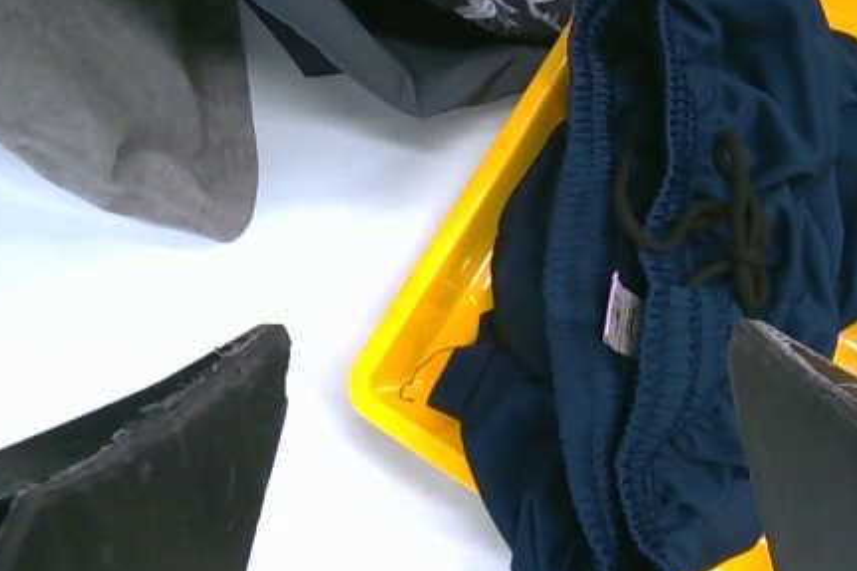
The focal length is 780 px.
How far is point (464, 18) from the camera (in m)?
0.401
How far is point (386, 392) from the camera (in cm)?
39.1
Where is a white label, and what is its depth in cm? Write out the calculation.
Pixel: (623, 319)
Edges: (619, 353), (627, 288)
Size in pixels = √((627 - 619)² + (353 - 288)²) = 65 px
Real size ≈ 2.9 cm
Depth = focal length · real size / size in pixels = 780 · 2.9 / 65 = 34.8 cm
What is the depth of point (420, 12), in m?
0.385
